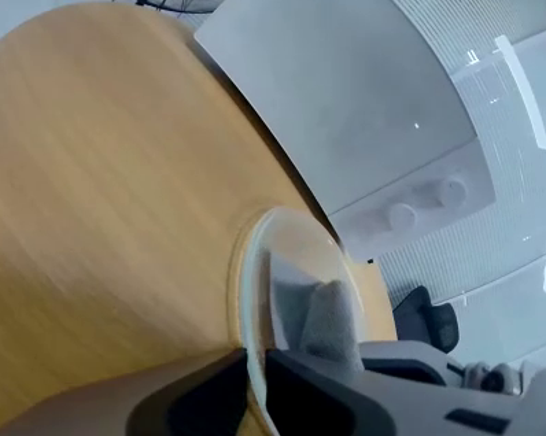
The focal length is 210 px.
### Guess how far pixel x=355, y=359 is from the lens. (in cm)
Close to 10.6 centimetres.

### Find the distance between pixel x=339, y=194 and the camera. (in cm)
Looks like 29.6 centimetres.

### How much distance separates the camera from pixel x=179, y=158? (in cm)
Close to 13.9 centimetres.

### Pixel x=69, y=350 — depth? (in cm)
I'd estimate 4.2 centimetres.

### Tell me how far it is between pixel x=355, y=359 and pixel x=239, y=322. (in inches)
~3.0 inches

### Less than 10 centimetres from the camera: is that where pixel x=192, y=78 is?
no

